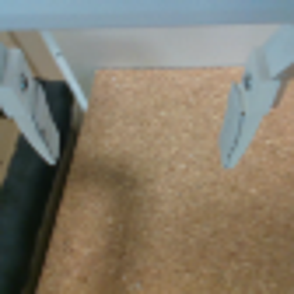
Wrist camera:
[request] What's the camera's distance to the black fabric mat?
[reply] approximately 219 millimetres
